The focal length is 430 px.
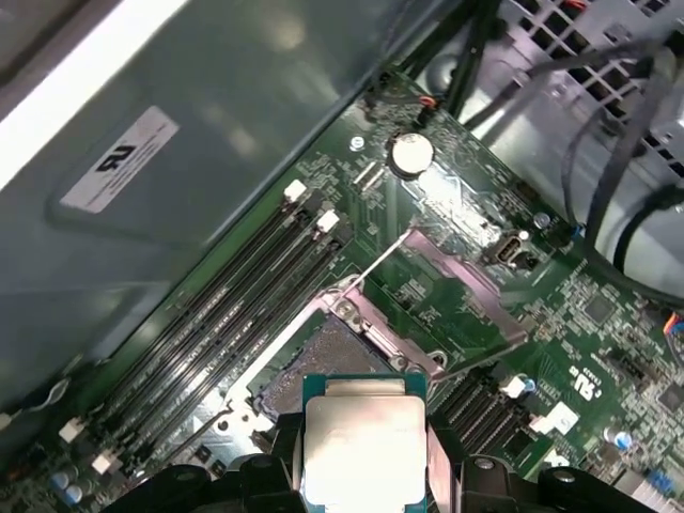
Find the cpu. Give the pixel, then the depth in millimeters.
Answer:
(362,439), 148 millimeters

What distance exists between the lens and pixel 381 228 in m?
0.211

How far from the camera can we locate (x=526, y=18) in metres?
0.215

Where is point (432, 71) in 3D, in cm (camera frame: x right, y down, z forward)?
(5.1, -10.4, 23.2)

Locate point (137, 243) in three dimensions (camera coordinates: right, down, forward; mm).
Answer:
(-67, -6, 139)

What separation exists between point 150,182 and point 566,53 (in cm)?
21.1

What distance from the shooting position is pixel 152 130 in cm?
9.8

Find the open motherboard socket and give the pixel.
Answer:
[321,368]

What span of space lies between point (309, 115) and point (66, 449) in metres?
0.196

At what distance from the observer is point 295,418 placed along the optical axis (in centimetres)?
14.5

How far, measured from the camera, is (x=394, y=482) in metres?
0.148

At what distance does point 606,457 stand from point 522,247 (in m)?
0.113

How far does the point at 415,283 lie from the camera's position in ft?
0.691

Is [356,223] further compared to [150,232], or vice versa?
[356,223]

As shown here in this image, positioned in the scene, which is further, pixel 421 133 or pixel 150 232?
pixel 421 133

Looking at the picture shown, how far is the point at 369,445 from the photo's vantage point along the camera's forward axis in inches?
5.84

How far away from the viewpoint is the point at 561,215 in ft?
0.736

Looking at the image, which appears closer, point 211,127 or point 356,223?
point 211,127
